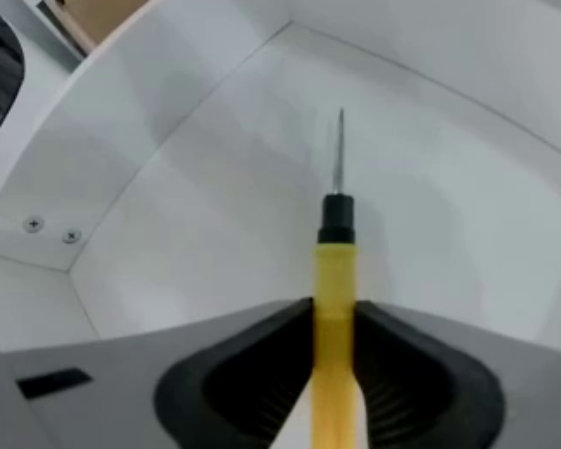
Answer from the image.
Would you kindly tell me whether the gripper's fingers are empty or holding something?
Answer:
Holding something
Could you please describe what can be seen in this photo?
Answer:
A black two-fingered gripper holds a slim tool with a yellow handle, a black collar and a thin metal tip. Behind it are plain white panels that meet at angled seams, with two cross-head screws on the left. A bit of a tan surface and a dark object show at the top left corner.
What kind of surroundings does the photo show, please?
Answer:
A white-panelled enclosure
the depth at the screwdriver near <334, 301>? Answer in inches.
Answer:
4.2 in.
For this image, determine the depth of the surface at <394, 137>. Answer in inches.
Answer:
5.4 in.
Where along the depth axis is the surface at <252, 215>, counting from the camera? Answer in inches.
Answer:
6.1 in.
